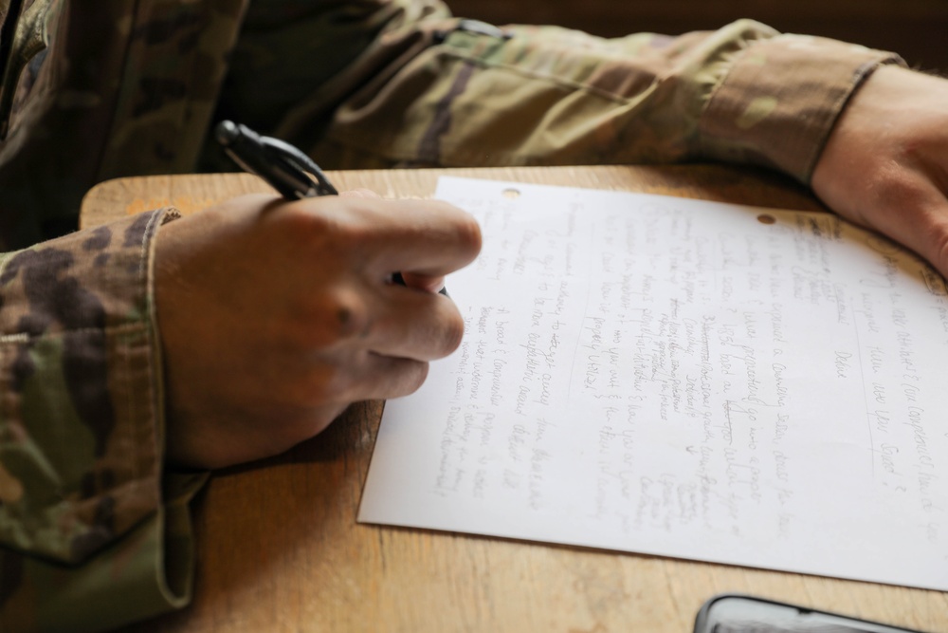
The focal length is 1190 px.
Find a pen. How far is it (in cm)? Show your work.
Location: (279, 166)
Endpoints: (218, 124), (446, 289)
Apparent size = √((446 − 218)² + (289 − 124)²) = 281 px
Physical size ≈ 11.5 cm
Depth = focal length × physical size ÷ apparent size = 1190 × 11.5 ÷ 281 = 48.7 cm
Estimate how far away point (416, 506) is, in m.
0.498
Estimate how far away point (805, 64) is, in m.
0.670
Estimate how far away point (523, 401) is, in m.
0.540
